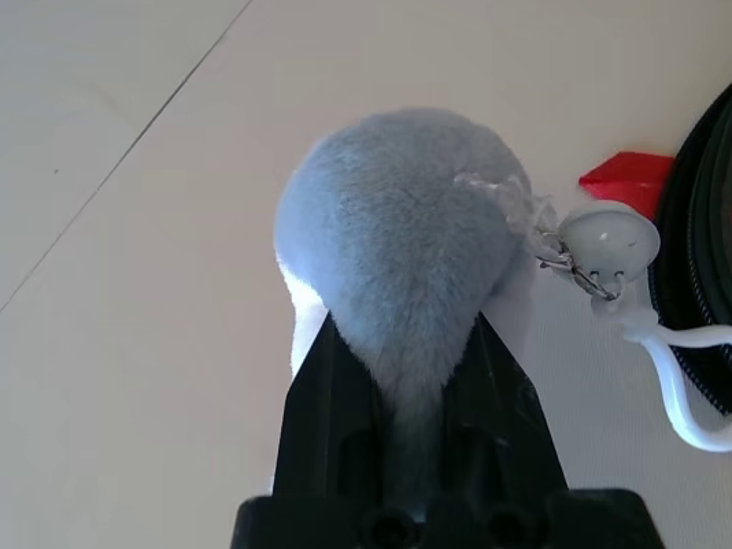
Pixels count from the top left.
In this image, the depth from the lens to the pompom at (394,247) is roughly 10 cm.
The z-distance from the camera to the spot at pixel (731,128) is 17 cm.
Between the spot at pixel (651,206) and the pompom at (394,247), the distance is 13 cm.
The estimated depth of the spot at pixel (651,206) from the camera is 19 cm.
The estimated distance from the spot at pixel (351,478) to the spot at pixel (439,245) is 4 cm.
